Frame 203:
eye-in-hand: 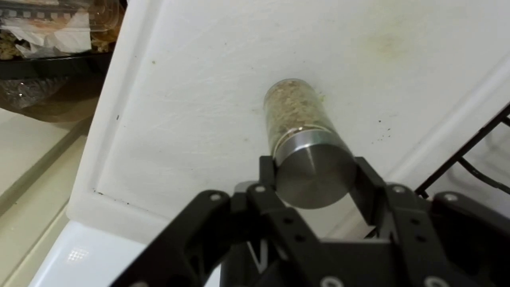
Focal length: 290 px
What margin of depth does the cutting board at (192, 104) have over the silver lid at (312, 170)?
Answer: 3.6 inches
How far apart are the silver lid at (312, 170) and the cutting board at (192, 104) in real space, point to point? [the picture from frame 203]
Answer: 5.2 inches
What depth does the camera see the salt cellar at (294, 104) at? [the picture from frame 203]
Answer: 7.4 inches
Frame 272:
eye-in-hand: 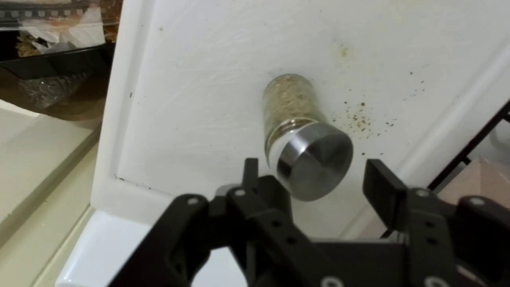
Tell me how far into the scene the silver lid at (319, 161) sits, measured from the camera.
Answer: 6.0 inches
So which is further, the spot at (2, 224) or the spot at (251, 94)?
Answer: The spot at (2, 224)
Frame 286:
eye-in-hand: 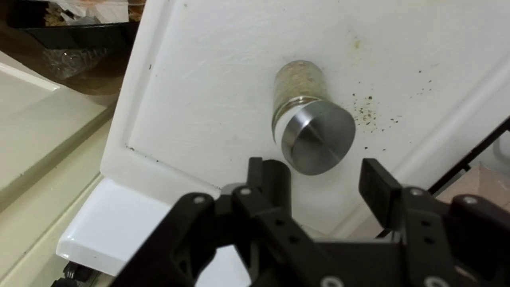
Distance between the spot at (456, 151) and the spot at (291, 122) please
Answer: 10.1 inches
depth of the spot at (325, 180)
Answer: 11.9 inches
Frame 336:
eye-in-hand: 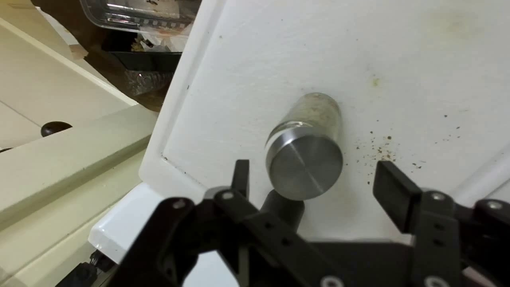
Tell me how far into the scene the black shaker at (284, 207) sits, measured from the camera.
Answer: 10.6 inches
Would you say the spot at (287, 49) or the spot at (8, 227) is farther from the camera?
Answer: The spot at (8, 227)
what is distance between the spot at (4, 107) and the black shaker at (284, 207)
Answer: 27.3 inches
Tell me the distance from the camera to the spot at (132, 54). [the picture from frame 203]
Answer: 8.7 inches
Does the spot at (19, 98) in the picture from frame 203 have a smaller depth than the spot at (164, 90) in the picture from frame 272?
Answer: No
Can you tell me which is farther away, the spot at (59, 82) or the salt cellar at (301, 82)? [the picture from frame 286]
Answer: The spot at (59, 82)
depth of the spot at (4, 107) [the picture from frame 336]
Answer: 25.0 inches
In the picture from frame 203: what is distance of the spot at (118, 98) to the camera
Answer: 9.5 inches
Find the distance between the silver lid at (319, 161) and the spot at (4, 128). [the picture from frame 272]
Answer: 29.8 inches
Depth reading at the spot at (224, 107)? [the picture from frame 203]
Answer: 9.6 inches
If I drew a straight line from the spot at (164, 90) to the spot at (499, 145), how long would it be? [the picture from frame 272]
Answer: 14.7 inches
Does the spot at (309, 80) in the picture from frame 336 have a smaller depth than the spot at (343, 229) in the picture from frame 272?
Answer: Yes
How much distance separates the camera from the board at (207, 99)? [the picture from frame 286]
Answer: 10.4 inches
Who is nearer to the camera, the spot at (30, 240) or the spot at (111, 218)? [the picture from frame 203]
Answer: The spot at (111, 218)
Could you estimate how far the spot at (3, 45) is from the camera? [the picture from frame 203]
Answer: 15.3 inches
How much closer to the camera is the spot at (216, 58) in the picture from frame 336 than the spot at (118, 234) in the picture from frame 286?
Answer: 1.7 inches
